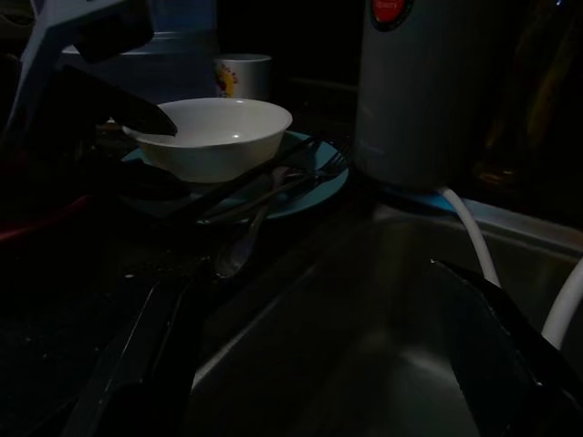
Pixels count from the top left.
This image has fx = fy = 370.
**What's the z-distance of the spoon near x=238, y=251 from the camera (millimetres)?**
262mm.

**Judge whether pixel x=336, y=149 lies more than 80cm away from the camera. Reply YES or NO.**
NO.

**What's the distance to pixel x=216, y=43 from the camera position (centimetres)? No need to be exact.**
59cm.

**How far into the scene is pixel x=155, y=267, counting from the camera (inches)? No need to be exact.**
10in.

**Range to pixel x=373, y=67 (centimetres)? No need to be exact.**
33cm.

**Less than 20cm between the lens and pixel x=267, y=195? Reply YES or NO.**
NO.

